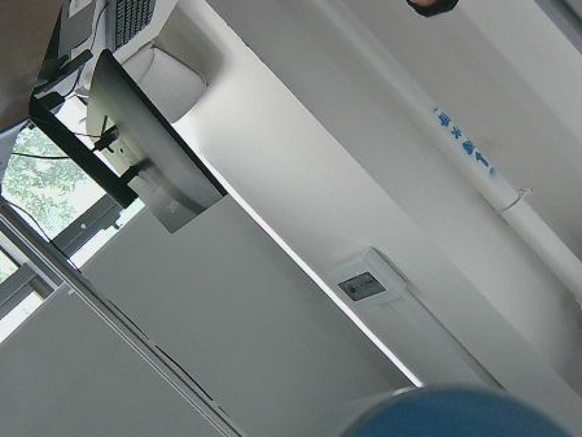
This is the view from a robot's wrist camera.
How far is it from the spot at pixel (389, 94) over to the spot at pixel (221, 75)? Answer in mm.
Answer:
705 millimetres
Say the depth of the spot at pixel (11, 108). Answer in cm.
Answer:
93.8 centimetres
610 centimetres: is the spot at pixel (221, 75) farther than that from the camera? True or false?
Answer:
False
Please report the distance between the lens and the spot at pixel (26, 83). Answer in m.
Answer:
0.912 metres
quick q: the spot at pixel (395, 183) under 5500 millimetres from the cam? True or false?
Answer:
True
